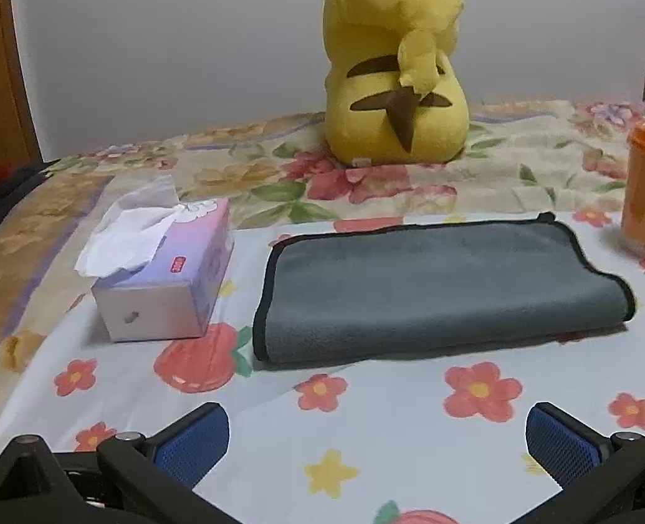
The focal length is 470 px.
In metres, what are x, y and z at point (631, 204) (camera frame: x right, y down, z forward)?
(0.319, -0.068, 0.404)

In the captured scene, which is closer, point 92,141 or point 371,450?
point 371,450

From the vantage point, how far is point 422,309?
13.31 inches

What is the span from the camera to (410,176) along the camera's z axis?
653 mm

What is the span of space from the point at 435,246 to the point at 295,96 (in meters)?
1.376

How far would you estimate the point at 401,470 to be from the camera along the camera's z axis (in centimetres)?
24.3

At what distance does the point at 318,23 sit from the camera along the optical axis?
1516mm

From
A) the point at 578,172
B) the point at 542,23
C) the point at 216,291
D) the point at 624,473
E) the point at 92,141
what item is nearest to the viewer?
the point at 624,473

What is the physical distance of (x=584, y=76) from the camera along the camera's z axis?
1.572 metres

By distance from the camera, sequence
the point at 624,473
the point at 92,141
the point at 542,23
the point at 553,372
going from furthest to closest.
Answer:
1. the point at 92,141
2. the point at 542,23
3. the point at 553,372
4. the point at 624,473

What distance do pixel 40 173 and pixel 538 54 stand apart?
67.03 inches

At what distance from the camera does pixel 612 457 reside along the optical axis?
7.5 centimetres

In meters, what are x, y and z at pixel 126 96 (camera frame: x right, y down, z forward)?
(-0.778, -0.653, 1.625)

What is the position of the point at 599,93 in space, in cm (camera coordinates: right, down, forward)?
(112.5, -73.7, 160.0)

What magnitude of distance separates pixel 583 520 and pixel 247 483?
226mm

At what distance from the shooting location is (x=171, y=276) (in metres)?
0.346

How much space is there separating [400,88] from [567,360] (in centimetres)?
46.3

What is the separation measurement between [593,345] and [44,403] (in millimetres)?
437

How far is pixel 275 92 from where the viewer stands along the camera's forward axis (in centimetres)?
164.7

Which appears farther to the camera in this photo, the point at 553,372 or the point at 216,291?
the point at 216,291

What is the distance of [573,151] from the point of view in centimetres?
73.6

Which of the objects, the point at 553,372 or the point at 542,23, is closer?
the point at 553,372

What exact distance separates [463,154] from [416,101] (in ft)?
0.508
